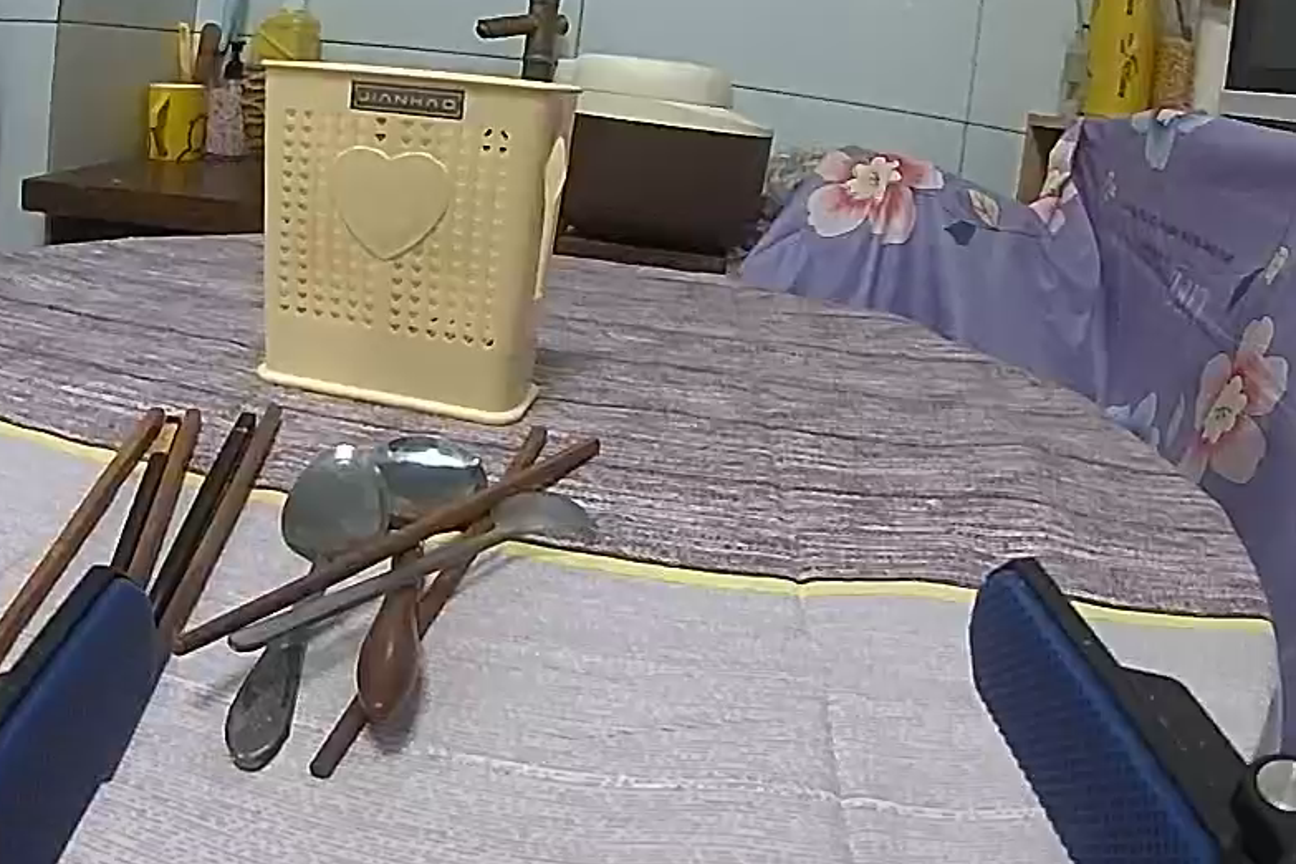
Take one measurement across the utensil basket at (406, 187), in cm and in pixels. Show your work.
Real size ≈ 13.5 cm
Opposite edges: (266, 219), (546, 257)
Size in the image = √((546 − 266)² + (257 − 219)²) = 283 px
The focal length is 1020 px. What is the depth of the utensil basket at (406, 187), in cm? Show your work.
Depth = focal length × real size / size in the image = 1020 × 13.5 / 283 = 48.7 cm
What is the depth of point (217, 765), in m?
0.212
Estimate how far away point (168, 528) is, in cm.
32.2
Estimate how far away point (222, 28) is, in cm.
142.1
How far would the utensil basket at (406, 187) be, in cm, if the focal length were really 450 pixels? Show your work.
Depth = focal length × real size / size in the image = 450 × 13.5 / 283 = 21.5 cm
